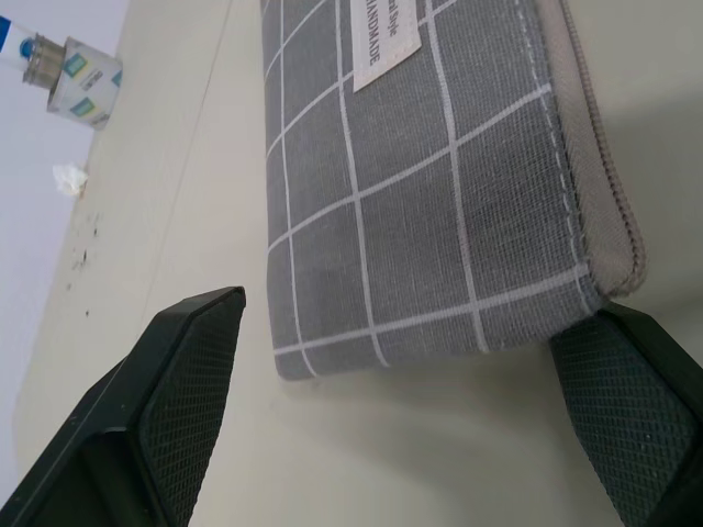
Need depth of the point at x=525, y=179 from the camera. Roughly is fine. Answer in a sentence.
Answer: The camera is 0.08 metres from the point at x=525, y=179.
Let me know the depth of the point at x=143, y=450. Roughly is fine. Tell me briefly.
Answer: Looks like 0.06 metres.
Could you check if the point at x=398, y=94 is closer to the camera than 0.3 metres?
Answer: Yep
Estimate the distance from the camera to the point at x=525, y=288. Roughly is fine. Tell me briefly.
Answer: 0.08 metres from the camera.
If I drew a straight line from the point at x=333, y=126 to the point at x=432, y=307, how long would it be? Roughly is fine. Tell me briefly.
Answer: 0.07 metres
